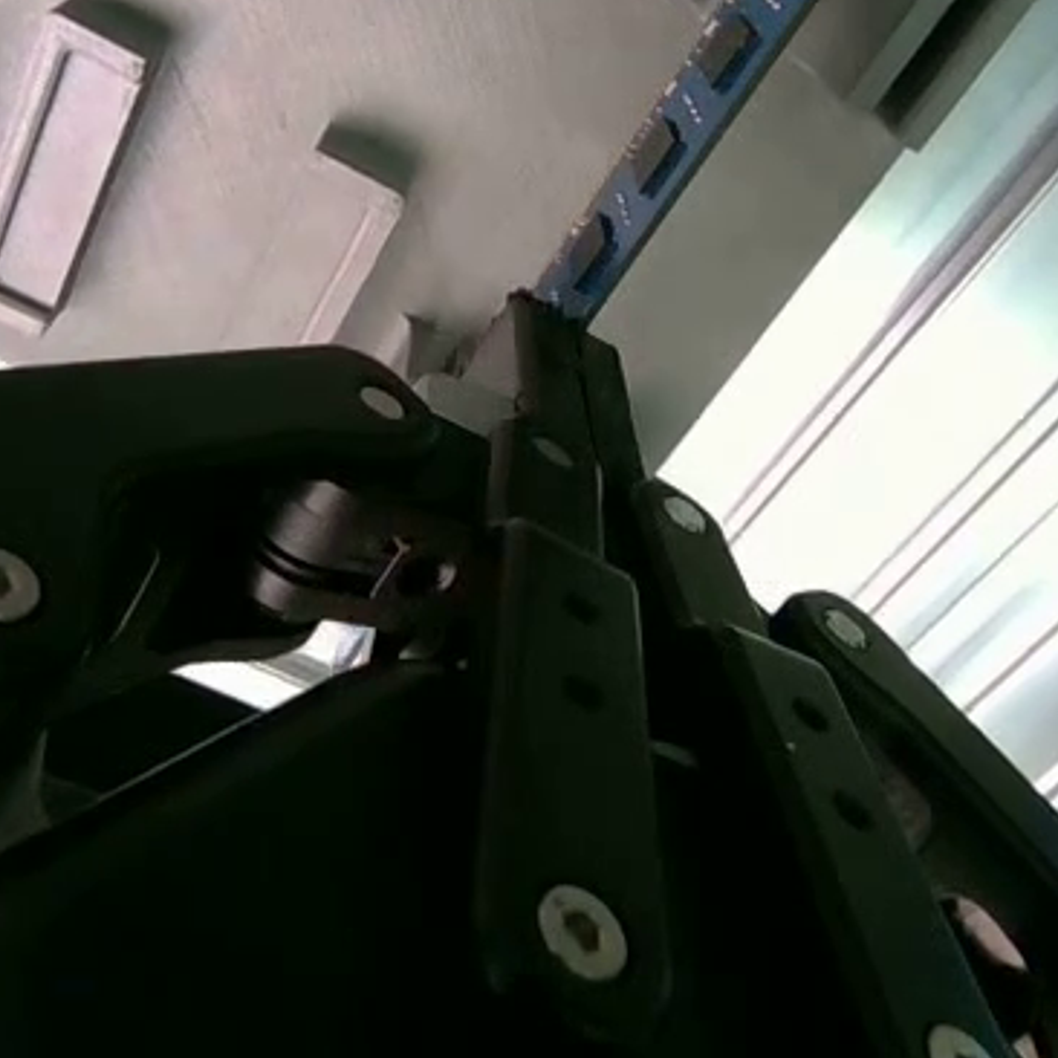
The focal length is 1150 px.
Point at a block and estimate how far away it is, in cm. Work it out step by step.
Location: (93, 67)
Endpoints: (8, 145), (107, 184)
Span in pixels = √((107 − 8)² + (184 − 145)²) = 106 px
Actual span ≈ 1.7 cm
Depth = focal length × actual span ÷ span in pixels = 1150 × 1.7 ÷ 106 = 18.4 cm
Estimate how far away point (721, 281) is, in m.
0.21
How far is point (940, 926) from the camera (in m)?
0.08
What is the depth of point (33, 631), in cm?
7.1
